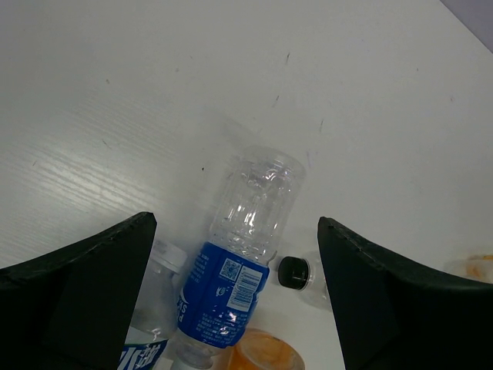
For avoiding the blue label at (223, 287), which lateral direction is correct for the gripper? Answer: right
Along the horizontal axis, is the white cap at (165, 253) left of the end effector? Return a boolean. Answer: true
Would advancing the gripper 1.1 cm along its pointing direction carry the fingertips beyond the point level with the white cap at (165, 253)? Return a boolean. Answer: false
